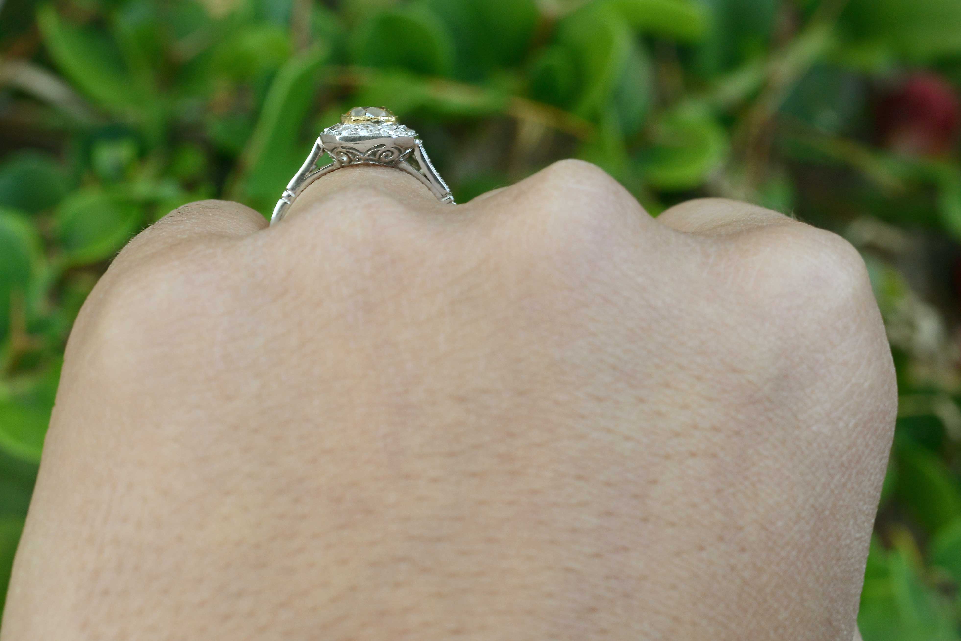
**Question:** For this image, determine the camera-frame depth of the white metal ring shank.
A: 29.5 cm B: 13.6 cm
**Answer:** B

